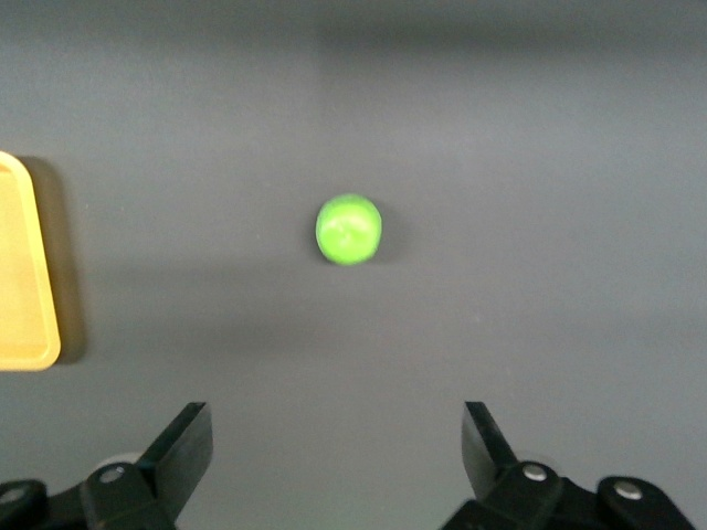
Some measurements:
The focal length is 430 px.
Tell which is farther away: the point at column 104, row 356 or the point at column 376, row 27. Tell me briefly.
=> Farther: the point at column 104, row 356
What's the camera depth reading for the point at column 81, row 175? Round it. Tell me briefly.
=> Close to 0.50 m.
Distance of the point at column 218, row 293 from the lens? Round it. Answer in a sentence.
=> It's roughly 0.54 m from the lens.
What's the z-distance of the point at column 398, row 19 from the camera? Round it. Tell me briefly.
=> 0.46 m.
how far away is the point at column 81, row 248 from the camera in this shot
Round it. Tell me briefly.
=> About 0.52 m.
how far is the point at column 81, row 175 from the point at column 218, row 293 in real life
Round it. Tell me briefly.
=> Around 0.21 m.
